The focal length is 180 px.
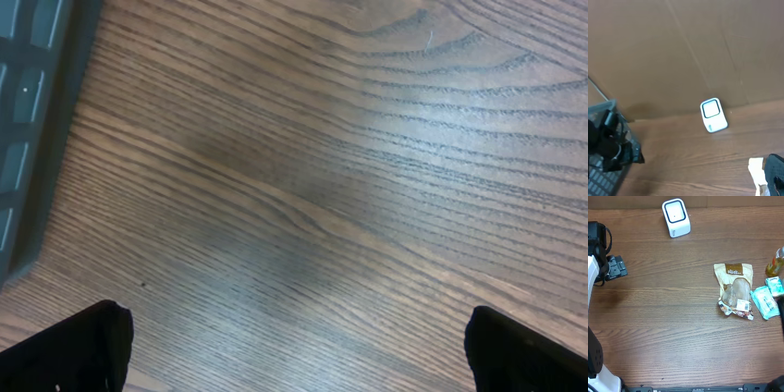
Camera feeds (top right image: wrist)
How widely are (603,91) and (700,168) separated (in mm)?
787

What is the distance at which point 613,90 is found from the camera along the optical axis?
1059 millimetres

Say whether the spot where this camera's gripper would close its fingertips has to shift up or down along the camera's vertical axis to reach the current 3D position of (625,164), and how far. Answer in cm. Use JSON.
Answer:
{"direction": "down", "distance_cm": 18.2}

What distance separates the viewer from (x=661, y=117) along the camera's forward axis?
3.472 ft

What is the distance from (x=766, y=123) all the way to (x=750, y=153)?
139 mm

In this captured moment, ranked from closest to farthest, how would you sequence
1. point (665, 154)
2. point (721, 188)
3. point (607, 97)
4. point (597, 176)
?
point (721, 188) → point (597, 176) → point (665, 154) → point (607, 97)

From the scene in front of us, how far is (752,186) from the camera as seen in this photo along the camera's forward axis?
20.66 inches

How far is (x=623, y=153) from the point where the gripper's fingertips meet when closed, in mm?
533

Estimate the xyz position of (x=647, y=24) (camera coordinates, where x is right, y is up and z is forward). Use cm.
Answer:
(-15.3, 29.4, 69.7)

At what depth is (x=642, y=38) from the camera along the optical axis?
0.75m

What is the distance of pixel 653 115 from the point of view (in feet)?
3.57

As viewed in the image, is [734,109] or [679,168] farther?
[734,109]

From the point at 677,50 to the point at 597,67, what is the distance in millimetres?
524

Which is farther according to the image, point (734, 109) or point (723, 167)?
point (734, 109)

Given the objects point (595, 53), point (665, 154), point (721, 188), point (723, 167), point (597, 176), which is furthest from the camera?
point (595, 53)

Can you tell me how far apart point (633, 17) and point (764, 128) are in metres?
0.66

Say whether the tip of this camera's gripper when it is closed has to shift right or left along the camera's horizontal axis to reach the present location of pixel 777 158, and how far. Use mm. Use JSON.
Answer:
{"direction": "right", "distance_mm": 48}

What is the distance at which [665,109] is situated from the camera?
1010 mm

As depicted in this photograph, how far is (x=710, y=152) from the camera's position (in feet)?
2.29

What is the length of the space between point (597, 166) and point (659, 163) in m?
0.25

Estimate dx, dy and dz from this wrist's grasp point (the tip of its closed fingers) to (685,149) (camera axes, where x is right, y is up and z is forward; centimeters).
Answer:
(0.1, -18.8, 67.1)

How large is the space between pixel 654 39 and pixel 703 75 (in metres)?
0.26

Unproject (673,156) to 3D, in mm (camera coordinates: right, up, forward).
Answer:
(-54, -253, 770)

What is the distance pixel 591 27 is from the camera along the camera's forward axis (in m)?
0.80

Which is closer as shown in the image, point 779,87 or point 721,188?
point 721,188

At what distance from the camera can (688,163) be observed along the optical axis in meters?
0.70

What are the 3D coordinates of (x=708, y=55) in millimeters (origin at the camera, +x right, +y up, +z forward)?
(89, 170, 704)
